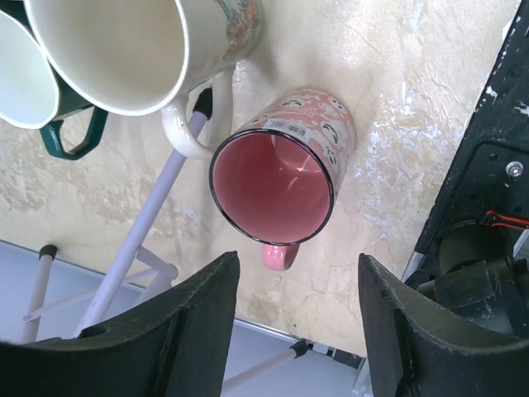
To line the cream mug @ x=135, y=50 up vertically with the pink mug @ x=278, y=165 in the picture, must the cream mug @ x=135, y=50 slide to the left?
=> no
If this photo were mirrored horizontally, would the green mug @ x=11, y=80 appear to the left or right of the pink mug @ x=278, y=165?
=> right
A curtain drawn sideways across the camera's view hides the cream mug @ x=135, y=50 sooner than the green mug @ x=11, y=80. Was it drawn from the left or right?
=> right
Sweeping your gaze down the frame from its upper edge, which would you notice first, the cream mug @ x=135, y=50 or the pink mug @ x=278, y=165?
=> the cream mug
